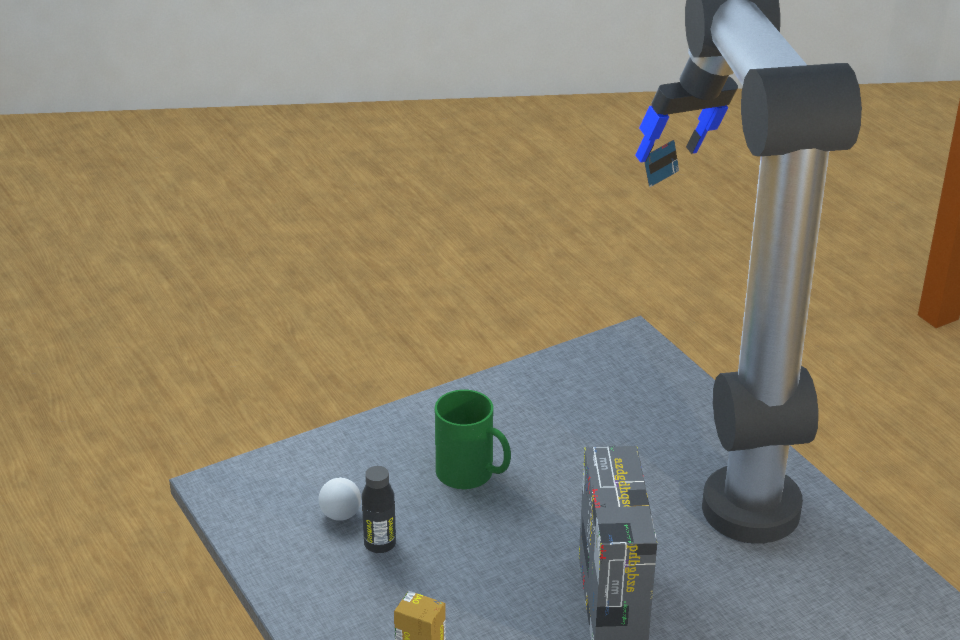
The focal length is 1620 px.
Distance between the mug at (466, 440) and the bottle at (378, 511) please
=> About 0.17 m.
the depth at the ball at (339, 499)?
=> About 2.13 m.
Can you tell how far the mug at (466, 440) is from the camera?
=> About 2.17 m.
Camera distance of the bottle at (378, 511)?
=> About 2.07 m.
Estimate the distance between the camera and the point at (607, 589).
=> About 1.90 m.
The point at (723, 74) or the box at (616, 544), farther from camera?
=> The point at (723, 74).
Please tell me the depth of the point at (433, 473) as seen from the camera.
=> About 2.25 m.
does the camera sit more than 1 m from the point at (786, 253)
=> Yes.
